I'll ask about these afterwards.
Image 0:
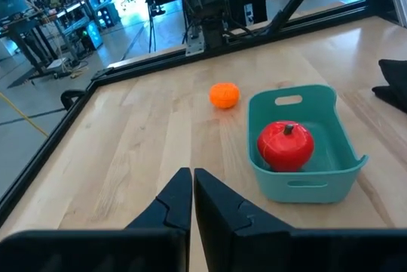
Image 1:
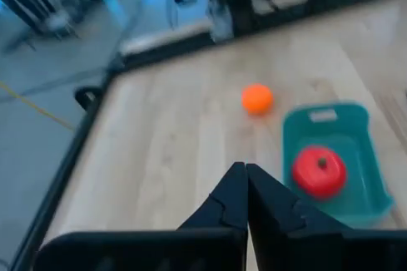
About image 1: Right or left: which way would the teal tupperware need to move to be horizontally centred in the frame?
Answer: left
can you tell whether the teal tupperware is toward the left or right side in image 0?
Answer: right
